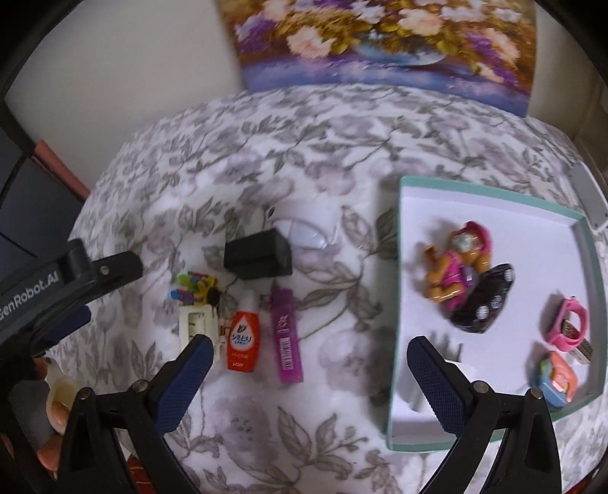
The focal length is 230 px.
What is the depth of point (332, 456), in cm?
14.6
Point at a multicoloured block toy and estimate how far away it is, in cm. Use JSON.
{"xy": [194, 291], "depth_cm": 19.3}
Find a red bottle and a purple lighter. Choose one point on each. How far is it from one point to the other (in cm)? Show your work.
Red bottle: pixel (243, 340), depth ≈ 18.1 cm
Purple lighter: pixel (286, 344), depth ≈ 18.1 cm
Difference across the image ≈ 3.5 cm
Depth difference = 18.1 - 18.1 = 0.0 cm
Straight-line distance = √(difference across the image² + depth difference²) = √(3.5² + 0.0²) = 3.5 cm
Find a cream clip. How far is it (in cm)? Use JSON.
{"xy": [198, 323], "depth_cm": 18.8}
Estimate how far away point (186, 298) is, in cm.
19.1
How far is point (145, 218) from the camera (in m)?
0.290
